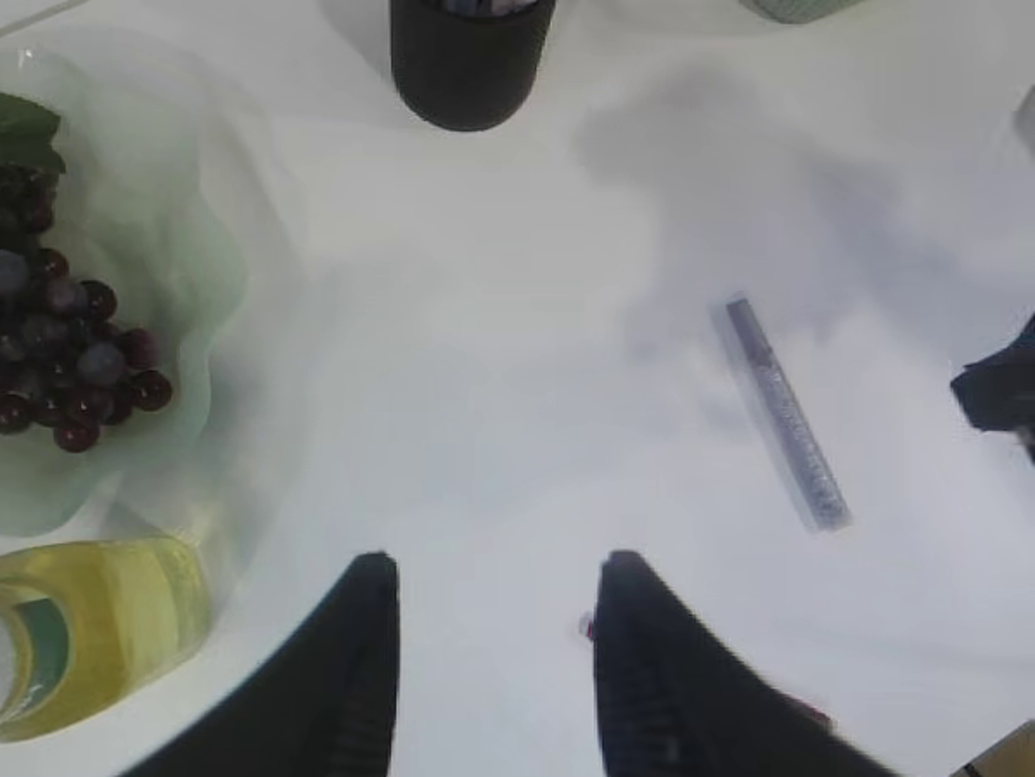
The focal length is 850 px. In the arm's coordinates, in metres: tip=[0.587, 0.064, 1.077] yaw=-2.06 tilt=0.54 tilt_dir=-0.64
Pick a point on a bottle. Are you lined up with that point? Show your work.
Bottle: pixel (44, 635)
Spot straight below the gripper: (433, 550)
Gap right in the image ≈ -0.118 m
Gap up in the image ≈ -0.020 m
Image right, in the arm's axes = (cos(yaw), sin(yaw)) = (cos(-2.06), sin(-2.06)) = (-0.470, -0.883)
Image up, in the arm's axes = (-sin(yaw), cos(yaw)) = (0.883, -0.470)
Move = gap right · image right + gap up · image up = -0.118 · (-0.470, -0.883) + (-0.020) · (0.883, -0.470) = (0.038, 0.114) m
Target = tip + move = (0.587, 0.064) + (0.038, 0.114) = (0.625, 0.178) m
Length of the move = √(0.038² + 0.114²) = 0.120 m
Lined up (within 0.02 m)? 0.120 ≥ 0.02, so no
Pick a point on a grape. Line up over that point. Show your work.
Grape: pixel (102, 364)
Spot straight below the gripper: (433, 550)
Gap right in the image ≈ -0.140 m
Gap up in the image ≈ 0.078 m
Image right, in the arm's axes = (cos(yaw), sin(yaw)) = (cos(-2.06), sin(-2.06)) = (-0.470, -0.883)
Image up, in the arm's axes = (-sin(yaw), cos(yaw)) = (0.883, -0.470)
Move = gap right · image right + gap up · image up = -0.140 · (-0.470, -0.883) + 0.078 · (0.883, -0.470) = (0.135, 0.087) m
Target = tip + move = (0.587, 0.064) + (0.135, 0.087) = (0.722, 0.151) m
Length of the move = √(0.135² + 0.087²) = 0.161 m
Lined up before moving (within 0.02 m)? 0.161 ≥ 0.02, so no
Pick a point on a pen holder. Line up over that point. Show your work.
Pen holder: pixel (464, 70)
Spot straight below the gripper: (433, 550)
Gap right in the image ≈ 0.009 m
Gap up in the image ≈ 0.228 m
Image right, in the arm's axes = (cos(yaw), sin(yaw)) = (cos(-2.06), sin(-2.06)) = (-0.470, -0.883)
Image up, in the arm's axes = (-sin(yaw), cos(yaw)) = (0.883, -0.470)
Move = gap right · image right + gap up · image up = 0.009 · (-0.470, -0.883) + 0.228 · (0.883, -0.470) = (0.197, -0.115) m
Target = tip + move = (0.587, 0.064) + (0.197, -0.115) = (0.784, -0.051) m
Length of the move = √(0.197² + (-0.115)²) = 0.228 m
Lined up before moving (within 0.02 m)? 0.228 ≥ 0.02, so no
